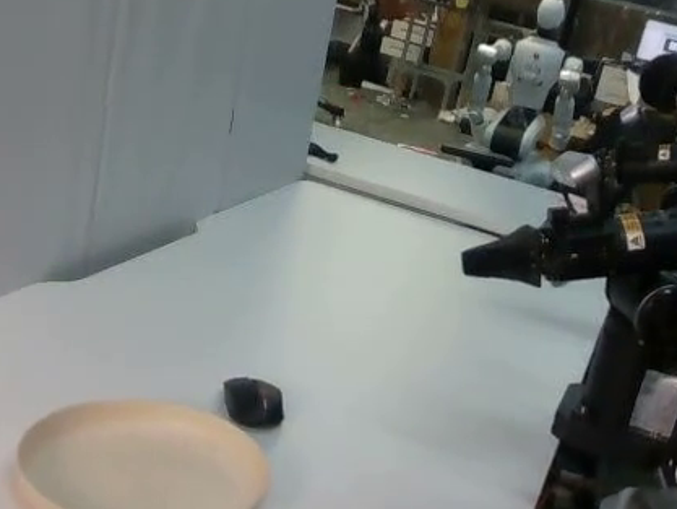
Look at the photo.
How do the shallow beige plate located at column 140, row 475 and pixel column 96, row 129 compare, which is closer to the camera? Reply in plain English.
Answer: From the camera's viewpoint, the closer of the shallow beige plate located at column 140, row 475 and pixel column 96, row 129 is the shallow beige plate located at column 140, row 475.
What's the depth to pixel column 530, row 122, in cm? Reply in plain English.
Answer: The depth of pixel column 530, row 122 is 395.3 cm.
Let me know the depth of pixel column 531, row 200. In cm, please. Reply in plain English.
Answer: From where the picture was taken, pixel column 531, row 200 is about 203.0 cm away.
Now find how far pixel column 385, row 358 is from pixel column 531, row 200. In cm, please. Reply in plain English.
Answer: The straight-line distance between pixel column 531, row 200 and pixel column 385, row 358 is 95.3 cm.
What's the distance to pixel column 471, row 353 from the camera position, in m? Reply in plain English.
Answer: Relative to the camera, pixel column 471, row 353 sits at a depth of 1.240 m.
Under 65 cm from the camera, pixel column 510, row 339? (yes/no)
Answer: no
